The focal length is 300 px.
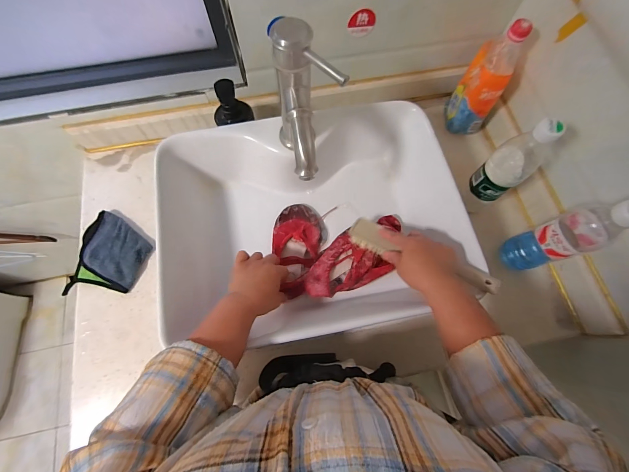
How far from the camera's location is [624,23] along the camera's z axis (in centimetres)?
38.3

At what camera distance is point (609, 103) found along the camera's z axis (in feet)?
1.387

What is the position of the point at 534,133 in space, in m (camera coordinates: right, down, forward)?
(0.303, -0.141, 0.406)

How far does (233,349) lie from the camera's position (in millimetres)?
365

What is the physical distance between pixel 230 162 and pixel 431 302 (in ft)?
1.342

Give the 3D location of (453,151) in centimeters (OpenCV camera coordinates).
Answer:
(29.5, -18.0, 62.6)

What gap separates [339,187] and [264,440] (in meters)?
0.453

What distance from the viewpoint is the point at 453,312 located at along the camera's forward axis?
371 mm

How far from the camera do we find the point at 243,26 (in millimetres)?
476

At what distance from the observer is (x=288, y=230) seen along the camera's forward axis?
1.798ft

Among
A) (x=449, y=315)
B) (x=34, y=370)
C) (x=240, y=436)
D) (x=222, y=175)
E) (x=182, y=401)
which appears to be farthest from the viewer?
(x=34, y=370)

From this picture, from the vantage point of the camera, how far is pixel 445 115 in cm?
65.4

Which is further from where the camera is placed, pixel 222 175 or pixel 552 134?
pixel 222 175

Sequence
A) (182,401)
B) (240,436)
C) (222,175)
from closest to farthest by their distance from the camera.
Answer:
(240,436) < (182,401) < (222,175)

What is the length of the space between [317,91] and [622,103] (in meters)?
0.488

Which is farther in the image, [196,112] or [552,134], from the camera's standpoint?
[196,112]

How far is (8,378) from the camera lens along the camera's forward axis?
3.714 ft

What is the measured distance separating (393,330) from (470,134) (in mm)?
466

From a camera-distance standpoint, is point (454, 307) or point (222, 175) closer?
point (454, 307)

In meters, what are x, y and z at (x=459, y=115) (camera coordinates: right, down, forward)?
(0.298, -0.248, 0.605)

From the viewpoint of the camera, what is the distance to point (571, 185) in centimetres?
50.9

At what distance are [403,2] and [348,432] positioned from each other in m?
0.622

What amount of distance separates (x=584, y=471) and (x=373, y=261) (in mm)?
330
